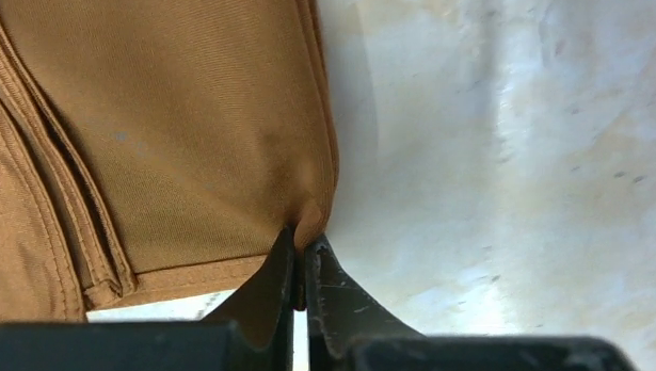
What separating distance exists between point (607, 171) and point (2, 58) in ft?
0.58

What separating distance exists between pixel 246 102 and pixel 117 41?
4.0 centimetres

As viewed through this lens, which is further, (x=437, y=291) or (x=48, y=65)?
(x=437, y=291)

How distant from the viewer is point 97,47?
0.13 metres

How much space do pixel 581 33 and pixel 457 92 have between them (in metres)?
0.03

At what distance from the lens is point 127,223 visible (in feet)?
0.50

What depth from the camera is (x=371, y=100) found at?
0.429 feet

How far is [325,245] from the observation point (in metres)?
0.13

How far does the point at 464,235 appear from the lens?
0.15 meters

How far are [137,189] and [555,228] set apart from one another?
133mm

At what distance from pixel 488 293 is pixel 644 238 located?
5.0 cm

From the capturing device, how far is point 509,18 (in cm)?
11.9

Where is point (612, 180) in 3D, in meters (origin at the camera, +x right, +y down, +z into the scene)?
(0.083, -0.001, 0.138)

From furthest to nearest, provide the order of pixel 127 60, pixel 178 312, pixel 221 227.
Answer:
pixel 178 312 → pixel 221 227 → pixel 127 60

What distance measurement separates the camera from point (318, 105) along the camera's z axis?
0.426 ft

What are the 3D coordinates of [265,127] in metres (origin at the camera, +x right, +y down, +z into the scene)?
(-0.019, -0.017, 0.134)

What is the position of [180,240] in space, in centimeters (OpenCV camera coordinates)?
(-5.0, 1.9, 15.5)

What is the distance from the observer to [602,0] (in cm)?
11.7

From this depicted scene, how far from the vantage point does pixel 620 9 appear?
11.7cm

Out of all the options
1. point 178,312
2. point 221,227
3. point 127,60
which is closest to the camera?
point 127,60

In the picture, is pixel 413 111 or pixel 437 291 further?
pixel 437 291

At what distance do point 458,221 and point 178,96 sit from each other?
93 millimetres

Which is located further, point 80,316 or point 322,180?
point 80,316
